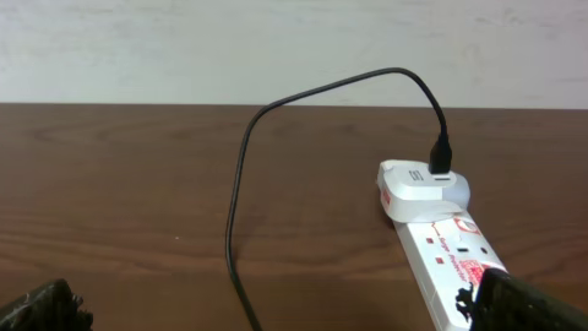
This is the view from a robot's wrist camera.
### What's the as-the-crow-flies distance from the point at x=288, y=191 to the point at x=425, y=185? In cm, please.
Approximately 13.8 centimeters

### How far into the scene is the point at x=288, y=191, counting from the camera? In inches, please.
Approximately 16.6 inches

